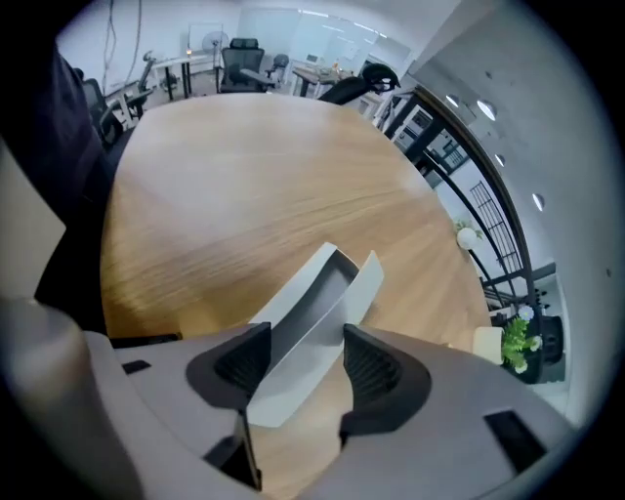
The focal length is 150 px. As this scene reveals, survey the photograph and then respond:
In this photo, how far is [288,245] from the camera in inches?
6.53

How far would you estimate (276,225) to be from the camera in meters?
0.171

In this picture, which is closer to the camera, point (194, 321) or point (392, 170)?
point (194, 321)

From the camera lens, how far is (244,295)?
13.1 cm

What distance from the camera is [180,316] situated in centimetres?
10.2

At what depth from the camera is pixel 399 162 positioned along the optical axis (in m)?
0.392

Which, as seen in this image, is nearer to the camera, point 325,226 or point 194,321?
point 194,321

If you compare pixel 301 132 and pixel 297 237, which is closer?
pixel 297 237

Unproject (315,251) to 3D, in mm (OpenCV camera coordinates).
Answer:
(7, -1, 173)

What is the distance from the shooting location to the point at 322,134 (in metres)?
0.304

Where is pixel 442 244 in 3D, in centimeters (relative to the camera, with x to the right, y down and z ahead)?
(32.7, -1.8, 29.0)

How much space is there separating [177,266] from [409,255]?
32.6cm

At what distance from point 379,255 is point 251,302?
180mm

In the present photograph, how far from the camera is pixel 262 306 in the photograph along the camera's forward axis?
132 millimetres

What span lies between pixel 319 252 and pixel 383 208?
17.1cm

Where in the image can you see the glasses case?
[317, 313]

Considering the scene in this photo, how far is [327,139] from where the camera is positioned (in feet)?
0.983

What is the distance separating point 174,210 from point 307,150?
244 mm
